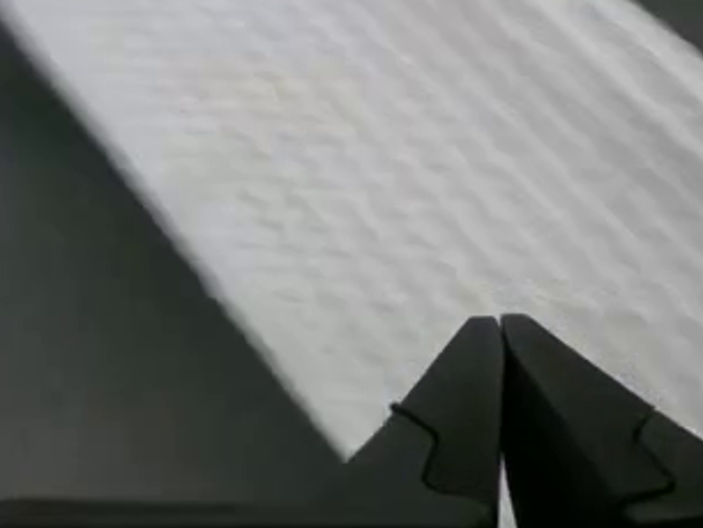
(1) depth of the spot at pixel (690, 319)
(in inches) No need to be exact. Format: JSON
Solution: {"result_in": 5}
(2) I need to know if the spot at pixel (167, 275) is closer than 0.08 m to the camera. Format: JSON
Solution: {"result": false}
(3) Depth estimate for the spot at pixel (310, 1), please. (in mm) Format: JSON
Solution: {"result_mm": 170}
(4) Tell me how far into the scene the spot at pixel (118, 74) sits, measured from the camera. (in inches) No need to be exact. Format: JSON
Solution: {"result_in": 8}
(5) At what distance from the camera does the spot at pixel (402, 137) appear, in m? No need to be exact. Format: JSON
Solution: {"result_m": 0.16}
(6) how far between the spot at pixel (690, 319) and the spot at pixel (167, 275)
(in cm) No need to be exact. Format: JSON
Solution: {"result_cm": 12}
